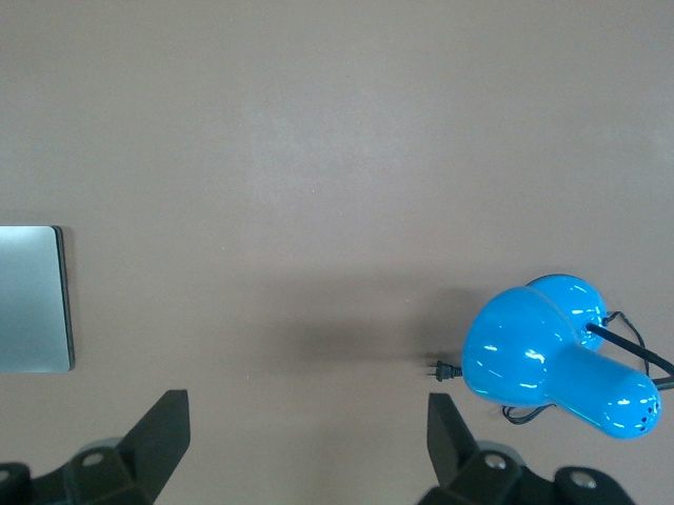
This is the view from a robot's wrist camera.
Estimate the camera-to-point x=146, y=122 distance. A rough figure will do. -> around 22 in
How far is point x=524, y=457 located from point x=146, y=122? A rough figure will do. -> around 29 in
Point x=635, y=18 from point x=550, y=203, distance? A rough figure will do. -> around 10 in
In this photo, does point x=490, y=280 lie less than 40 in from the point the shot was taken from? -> yes
